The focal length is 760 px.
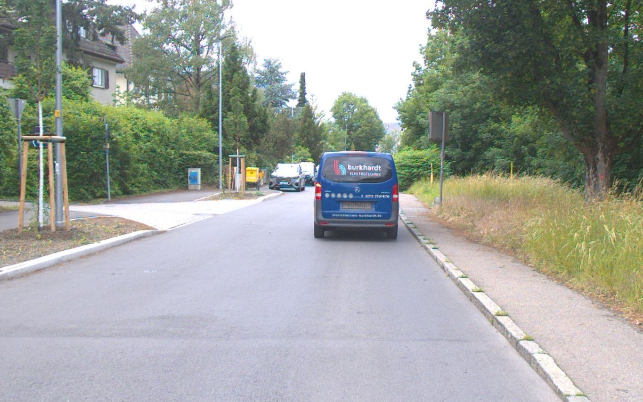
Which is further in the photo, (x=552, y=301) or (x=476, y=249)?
(x=476, y=249)

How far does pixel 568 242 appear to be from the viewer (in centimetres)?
1085

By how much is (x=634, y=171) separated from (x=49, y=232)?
91.6 ft

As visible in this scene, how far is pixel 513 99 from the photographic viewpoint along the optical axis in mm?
20718

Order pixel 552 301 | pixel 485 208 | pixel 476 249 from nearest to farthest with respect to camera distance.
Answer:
pixel 552 301
pixel 476 249
pixel 485 208

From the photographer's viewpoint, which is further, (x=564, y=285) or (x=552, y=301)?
(x=564, y=285)

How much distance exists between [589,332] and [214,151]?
40362 millimetres

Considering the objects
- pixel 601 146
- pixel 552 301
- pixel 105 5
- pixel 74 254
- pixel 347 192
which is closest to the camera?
pixel 552 301

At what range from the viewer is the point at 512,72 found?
19.9 m

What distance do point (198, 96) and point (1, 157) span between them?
2983cm

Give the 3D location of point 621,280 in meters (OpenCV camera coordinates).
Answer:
(3.56, 0.91, 8.88)

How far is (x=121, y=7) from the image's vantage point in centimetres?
4697

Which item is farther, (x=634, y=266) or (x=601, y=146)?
(x=601, y=146)

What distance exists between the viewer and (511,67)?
20.3m

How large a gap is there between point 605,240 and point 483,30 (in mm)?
11852

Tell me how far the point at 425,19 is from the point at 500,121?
82.0ft

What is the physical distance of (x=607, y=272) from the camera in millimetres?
9126

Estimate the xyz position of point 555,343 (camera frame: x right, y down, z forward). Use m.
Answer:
(1.97, 1.14, 6.35)

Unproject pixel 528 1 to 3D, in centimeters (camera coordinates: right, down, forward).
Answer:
(588, -540, 2114)

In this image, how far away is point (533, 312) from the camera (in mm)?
7718

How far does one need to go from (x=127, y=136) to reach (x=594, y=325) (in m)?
26.3

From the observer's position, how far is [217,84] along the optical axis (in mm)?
46905

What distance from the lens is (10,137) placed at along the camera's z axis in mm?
21363
